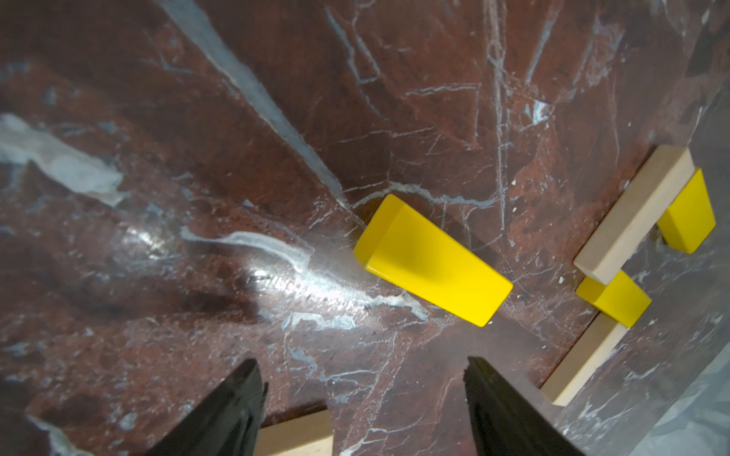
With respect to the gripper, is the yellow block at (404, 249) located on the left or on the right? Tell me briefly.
With respect to the fingers, the yellow block at (404, 249) is located on the right.
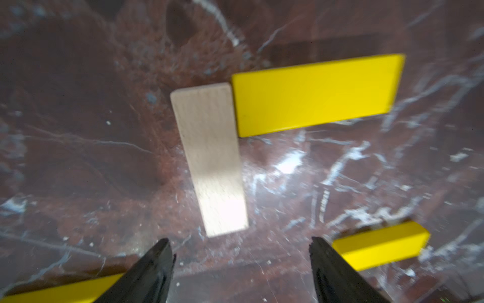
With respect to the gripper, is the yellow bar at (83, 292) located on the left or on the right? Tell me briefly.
With respect to the fingers, the yellow bar at (83, 292) is located on the left.
